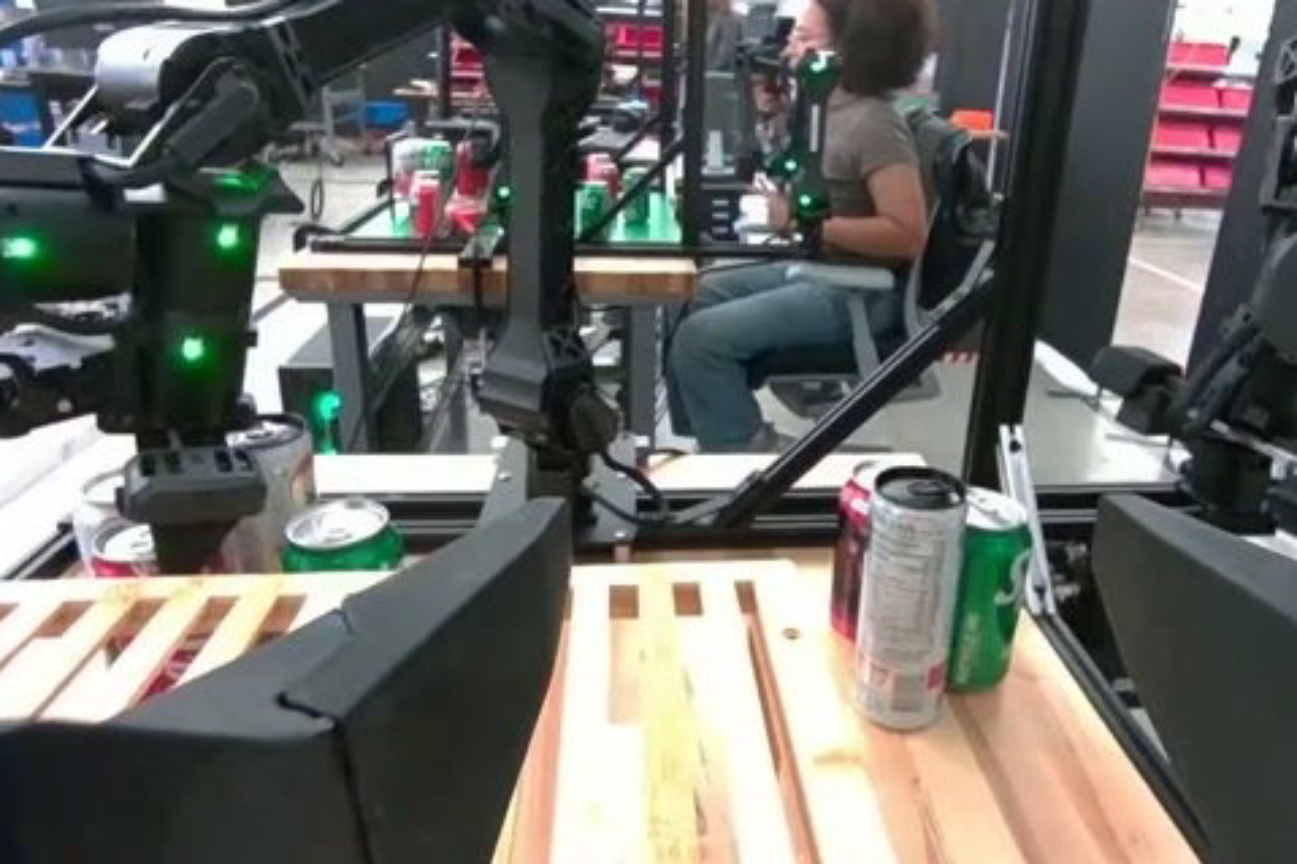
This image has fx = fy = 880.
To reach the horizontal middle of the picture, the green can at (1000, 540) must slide left.
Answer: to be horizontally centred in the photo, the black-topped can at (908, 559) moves left.
